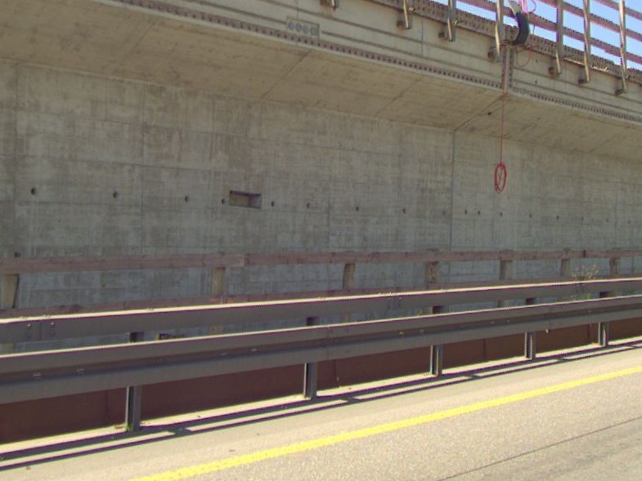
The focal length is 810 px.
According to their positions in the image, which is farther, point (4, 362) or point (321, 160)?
point (321, 160)

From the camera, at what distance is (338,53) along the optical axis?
37.2 feet

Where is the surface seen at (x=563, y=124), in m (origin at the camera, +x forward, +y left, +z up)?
(16.84, -4.78, 2.24)

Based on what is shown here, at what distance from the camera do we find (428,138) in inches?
569

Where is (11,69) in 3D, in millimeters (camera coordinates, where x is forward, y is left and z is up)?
(8821, 3496, 1866)

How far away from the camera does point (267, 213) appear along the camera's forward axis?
1173cm

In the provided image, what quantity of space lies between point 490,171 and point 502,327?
6919 millimetres

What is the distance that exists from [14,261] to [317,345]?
9.52 feet

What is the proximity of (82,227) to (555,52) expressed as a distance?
32.0 ft

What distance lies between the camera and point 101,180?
9.72 meters

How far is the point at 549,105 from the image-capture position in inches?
615

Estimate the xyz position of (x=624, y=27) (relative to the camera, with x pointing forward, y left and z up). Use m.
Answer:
(17.40, -6.17, 4.23)

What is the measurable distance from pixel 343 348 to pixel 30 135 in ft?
14.4

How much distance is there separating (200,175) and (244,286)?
167cm

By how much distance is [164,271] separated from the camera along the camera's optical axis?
10416mm

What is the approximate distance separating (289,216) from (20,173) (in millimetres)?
4325

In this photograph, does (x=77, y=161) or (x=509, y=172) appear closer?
(x=77, y=161)

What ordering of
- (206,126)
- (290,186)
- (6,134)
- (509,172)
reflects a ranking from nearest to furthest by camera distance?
(6,134)
(206,126)
(290,186)
(509,172)

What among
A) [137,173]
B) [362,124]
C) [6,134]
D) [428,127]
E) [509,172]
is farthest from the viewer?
[509,172]

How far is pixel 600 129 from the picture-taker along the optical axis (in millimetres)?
17866

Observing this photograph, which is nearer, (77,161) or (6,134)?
(6,134)

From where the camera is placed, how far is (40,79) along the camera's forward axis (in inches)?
359

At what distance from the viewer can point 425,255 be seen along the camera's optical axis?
1191 centimetres
